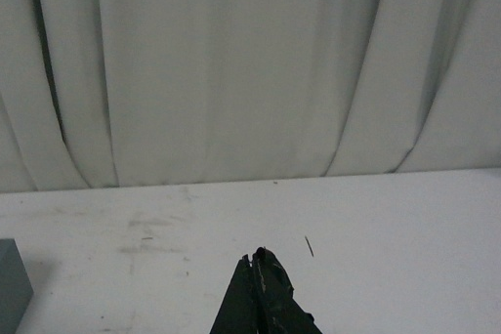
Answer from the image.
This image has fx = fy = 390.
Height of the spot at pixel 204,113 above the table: 13.2 cm
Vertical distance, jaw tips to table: 25.8 cm
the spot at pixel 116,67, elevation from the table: 20.4 cm
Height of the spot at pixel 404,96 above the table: 14.8 cm
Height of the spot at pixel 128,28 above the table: 25.1 cm
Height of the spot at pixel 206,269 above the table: 0.0 cm
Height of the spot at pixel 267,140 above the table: 8.2 cm
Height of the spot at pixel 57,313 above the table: 0.0 cm
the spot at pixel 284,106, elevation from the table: 13.8 cm
